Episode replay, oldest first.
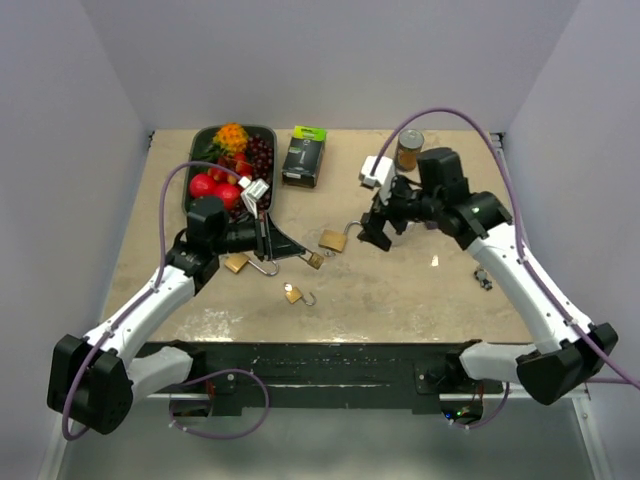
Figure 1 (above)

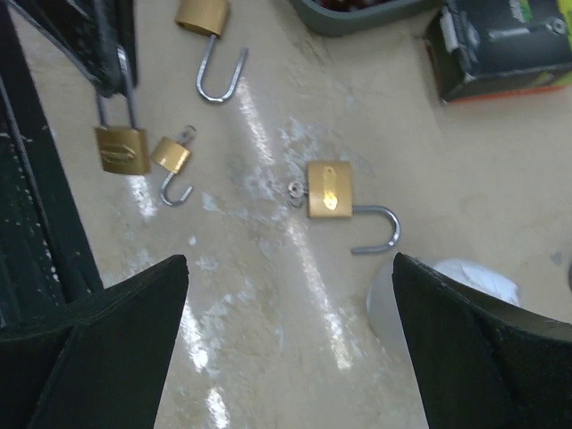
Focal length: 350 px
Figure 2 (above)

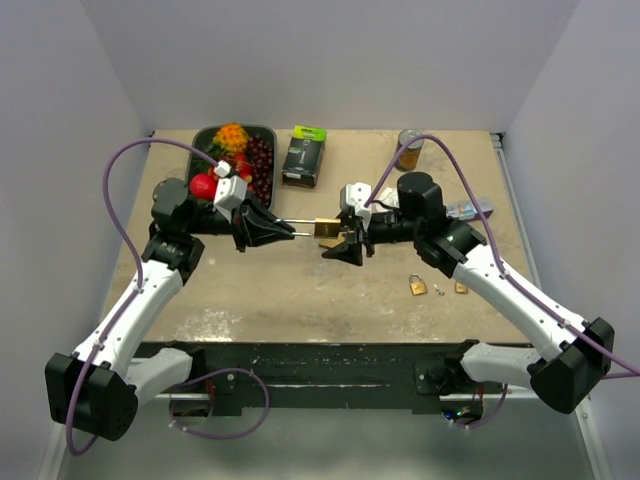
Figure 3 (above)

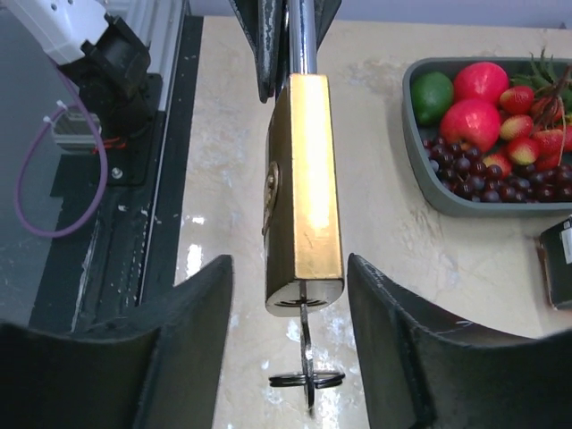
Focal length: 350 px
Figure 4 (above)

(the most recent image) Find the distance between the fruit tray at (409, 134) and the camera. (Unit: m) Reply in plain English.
The distance between the lens and the fruit tray at (409, 134) is 0.477 metres.

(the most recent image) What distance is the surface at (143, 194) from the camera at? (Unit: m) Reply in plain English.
The distance between the lens and the surface at (143, 194) is 0.460 metres.

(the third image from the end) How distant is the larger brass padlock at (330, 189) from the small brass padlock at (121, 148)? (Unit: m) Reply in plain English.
Taking depth into account, the small brass padlock at (121, 148) and the larger brass padlock at (330, 189) are 0.252 metres apart.

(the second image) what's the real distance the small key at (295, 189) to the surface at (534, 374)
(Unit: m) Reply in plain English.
The straight-line distance between the small key at (295, 189) and the surface at (534, 374) is 0.359 metres.

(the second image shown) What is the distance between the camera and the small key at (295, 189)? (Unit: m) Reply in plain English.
From the lens, the small key at (295, 189) is about 0.414 metres away.

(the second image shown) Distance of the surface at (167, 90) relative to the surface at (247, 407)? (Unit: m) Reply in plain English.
Between the surface at (247, 407) and the surface at (167, 90), the distance is 0.376 metres.

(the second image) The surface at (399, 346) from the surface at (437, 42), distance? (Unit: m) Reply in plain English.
The real-world distance between the surface at (399, 346) and the surface at (437, 42) is approximately 0.354 metres.

